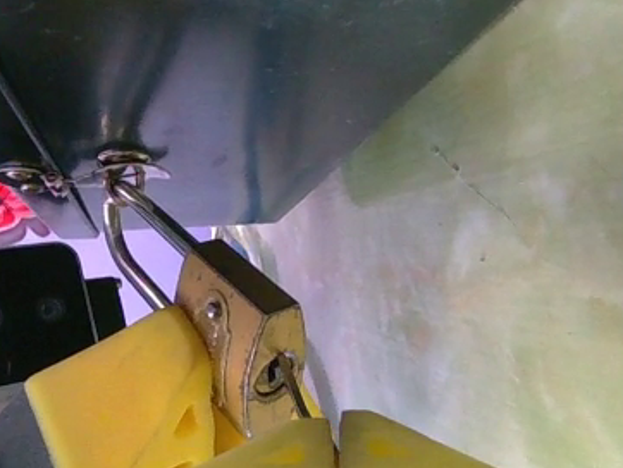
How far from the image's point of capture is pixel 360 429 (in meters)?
0.086

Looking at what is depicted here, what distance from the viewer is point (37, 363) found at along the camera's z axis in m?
0.199

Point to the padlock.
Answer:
(236,324)

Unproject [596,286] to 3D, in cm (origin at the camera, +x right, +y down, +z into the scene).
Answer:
(4.8, 0.9, 11.3)

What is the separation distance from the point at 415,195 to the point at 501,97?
0.054 m

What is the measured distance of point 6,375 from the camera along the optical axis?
193 mm

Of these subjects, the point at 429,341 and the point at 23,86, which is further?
the point at 429,341

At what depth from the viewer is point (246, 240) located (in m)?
0.484

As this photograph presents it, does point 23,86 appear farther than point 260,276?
No

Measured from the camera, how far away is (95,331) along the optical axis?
0.703 ft

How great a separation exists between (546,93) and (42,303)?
16.0cm

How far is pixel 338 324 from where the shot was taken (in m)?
0.281

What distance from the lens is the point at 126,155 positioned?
5.50 inches

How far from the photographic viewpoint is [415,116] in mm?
173

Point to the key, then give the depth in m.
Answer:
(281, 386), 0.125 m

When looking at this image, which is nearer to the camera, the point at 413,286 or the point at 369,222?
the point at 413,286

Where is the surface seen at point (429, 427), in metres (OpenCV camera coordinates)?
(0.034, 0.056, 0.198)

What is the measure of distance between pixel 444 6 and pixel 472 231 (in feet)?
0.247

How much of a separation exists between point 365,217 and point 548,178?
0.350 ft
